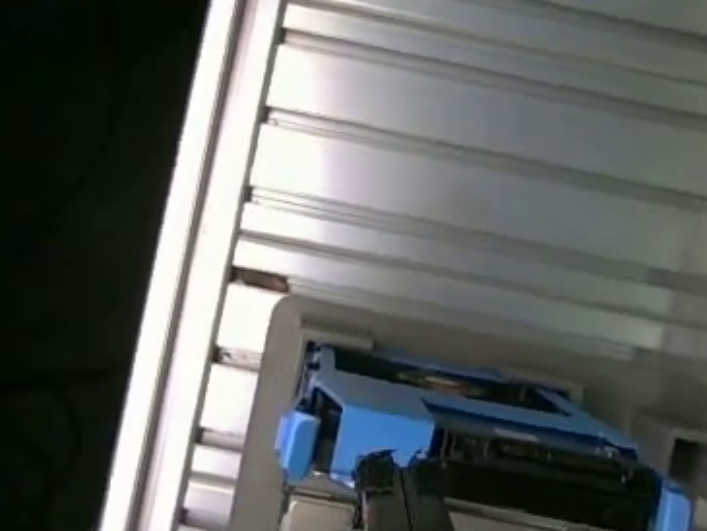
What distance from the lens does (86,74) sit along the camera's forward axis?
117.8cm

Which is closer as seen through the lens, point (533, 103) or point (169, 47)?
point (533, 103)

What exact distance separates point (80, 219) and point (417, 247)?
0.932 m

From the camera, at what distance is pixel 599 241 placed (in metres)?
0.379

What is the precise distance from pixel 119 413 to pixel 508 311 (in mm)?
956

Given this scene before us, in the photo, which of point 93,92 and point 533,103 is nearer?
point 533,103

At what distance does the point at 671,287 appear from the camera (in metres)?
0.381

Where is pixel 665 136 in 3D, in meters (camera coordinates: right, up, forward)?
(0.155, 0.064, 0.378)

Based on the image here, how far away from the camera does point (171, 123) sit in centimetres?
118.8

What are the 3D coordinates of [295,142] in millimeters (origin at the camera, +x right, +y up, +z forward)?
(-28, 60, 372)

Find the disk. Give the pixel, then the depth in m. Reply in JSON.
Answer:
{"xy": [469, 427], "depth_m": 0.229}

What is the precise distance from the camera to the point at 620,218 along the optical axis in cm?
37.9

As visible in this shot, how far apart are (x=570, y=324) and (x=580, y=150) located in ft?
0.282

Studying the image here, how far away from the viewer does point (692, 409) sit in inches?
14.89

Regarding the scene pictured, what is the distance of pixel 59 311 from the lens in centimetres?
119.0

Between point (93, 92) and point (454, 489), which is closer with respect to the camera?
point (454, 489)

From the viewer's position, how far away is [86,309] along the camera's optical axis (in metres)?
1.192

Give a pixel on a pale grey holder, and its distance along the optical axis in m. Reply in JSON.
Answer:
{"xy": [682, 411], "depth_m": 0.378}

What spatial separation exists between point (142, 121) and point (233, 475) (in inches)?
36.05
